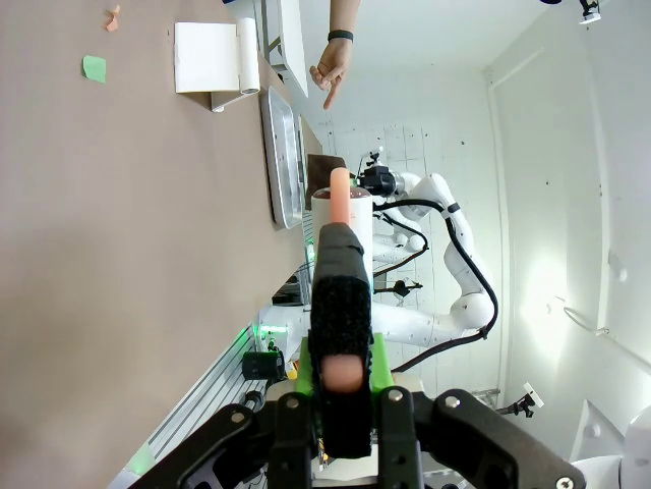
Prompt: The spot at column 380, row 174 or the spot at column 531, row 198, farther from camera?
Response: The spot at column 531, row 198.

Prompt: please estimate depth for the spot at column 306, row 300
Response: Around 2.35 metres.

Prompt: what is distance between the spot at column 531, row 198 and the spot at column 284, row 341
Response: Around 3.21 metres.

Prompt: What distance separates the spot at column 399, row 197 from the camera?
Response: Around 1.20 metres.

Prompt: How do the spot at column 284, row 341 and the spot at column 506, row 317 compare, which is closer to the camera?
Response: The spot at column 284, row 341.

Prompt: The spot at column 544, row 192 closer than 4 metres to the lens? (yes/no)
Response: Yes.

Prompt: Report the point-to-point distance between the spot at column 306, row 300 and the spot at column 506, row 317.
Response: Around 2.93 metres.

